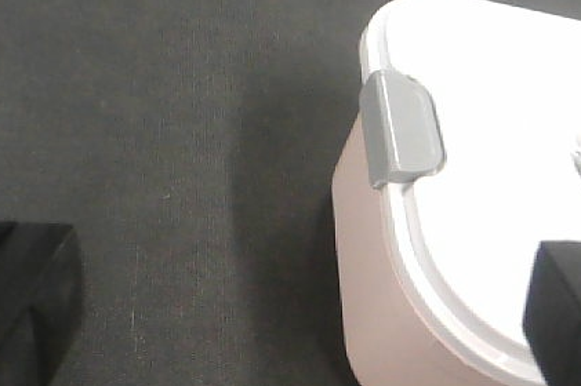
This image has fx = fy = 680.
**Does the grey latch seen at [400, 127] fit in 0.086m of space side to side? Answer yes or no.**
yes

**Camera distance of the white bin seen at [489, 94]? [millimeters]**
354mm

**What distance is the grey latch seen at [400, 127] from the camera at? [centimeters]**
32.2cm

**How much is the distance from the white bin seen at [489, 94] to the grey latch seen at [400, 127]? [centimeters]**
6.3cm

